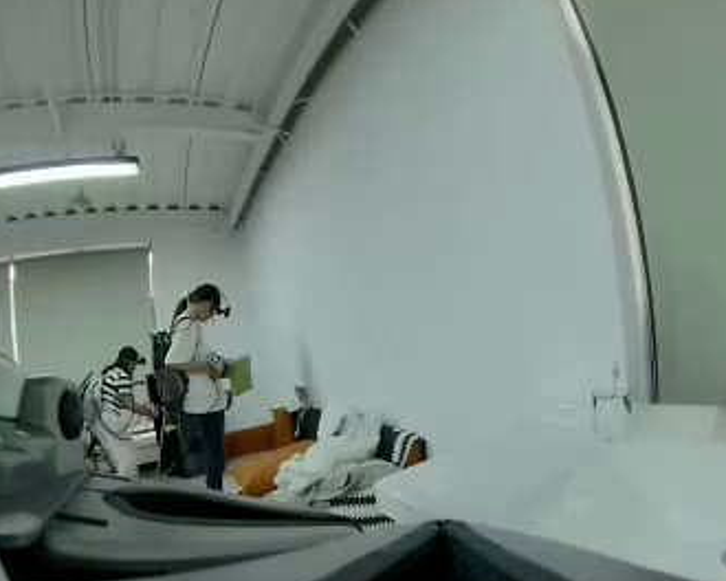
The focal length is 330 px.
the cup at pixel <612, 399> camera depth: 0.48 m.
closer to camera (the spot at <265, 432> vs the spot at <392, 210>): The spot at <392, 210>.
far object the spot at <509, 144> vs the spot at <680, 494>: The spot at <509, 144>.
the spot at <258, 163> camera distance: 2.90 m.
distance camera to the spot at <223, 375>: 1.78 m.
